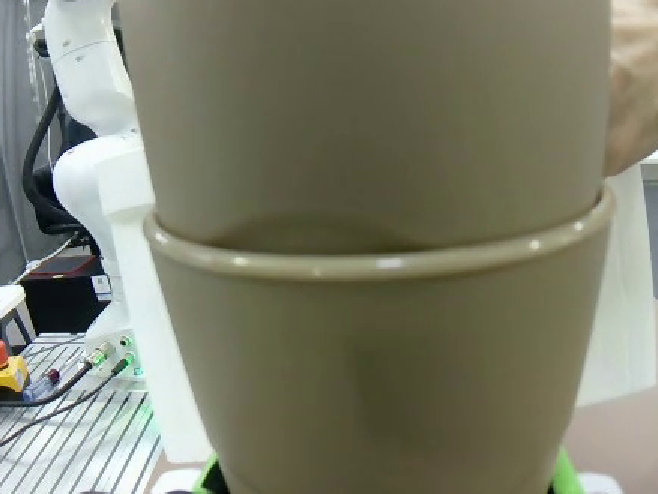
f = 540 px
The z-distance from the camera to the spot at pixel [464, 398] is 6.6 cm.
The distance separating the spot at pixel [271, 271] and the spot at pixel [5, 198] is roughly 488.6 cm.
The spot at pixel [5, 198] lies at roughly 404.8 cm from the camera.
The segment joining the spot at pixel [464, 398] and the spot at pixel [102, 350] has a length of 88.7 cm.
From where the picture was taken, the spot at pixel [102, 350] is about 84.2 cm away.
The estimated depth of the spot at pixel [496, 425] from the camera is 6.9 cm.
Seen from the camera, the spot at pixel [271, 271] lies at a depth of 6.1 cm.
